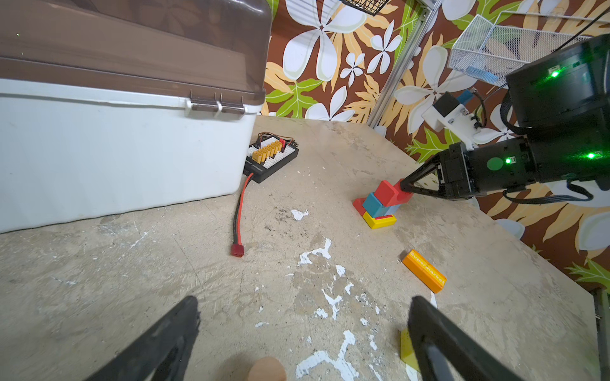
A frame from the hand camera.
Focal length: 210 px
> From the fingertips, how far forward (along the gripper axis) is the tower seen at 374,204?
A. 45.8 cm
B. 24.6 cm
B
> Does the end effector need a leftward or rightward shift to align with the tower seen at 374,204?
A. right
B. left
A
